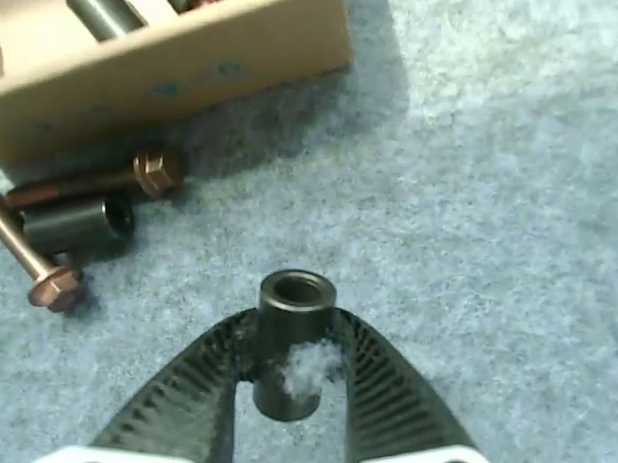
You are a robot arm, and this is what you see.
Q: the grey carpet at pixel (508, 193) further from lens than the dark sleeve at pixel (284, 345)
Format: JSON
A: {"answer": true}
